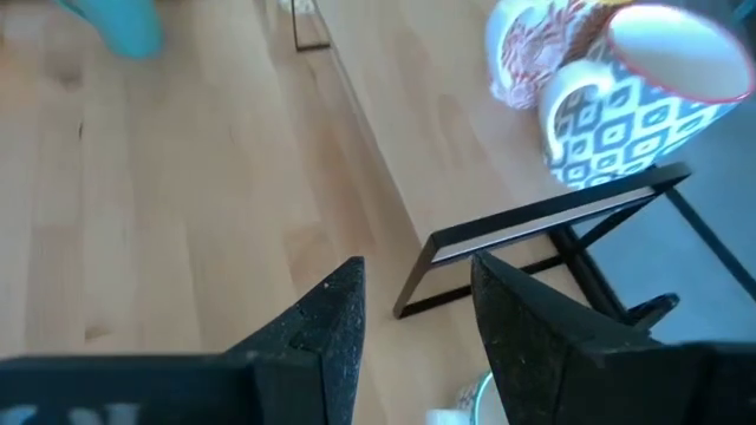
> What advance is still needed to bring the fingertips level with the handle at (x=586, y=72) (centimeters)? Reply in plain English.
For the fingertips to be even with the handle at (x=586, y=72), the arm must advance 13.8 cm.
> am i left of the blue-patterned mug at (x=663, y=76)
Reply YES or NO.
YES
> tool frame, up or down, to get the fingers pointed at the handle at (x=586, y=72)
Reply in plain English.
In the gripper's own frame, pointing straight at the handle at (x=586, y=72) requires the gripper to move up.
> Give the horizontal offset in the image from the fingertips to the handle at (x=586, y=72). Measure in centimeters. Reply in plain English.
The arm's lateral step to align the jaws with the handle at (x=586, y=72) is 10.8 cm right.
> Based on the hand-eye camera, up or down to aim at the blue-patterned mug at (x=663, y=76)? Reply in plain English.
In the camera picture, the vertical way to aim at the blue-patterned mug at (x=663, y=76) is up.
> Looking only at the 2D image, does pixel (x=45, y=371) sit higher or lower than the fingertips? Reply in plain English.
Pixel (x=45, y=371) is lower in the 2D image.
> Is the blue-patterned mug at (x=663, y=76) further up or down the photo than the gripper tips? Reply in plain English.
In the photo, the blue-patterned mug at (x=663, y=76) appears further up.
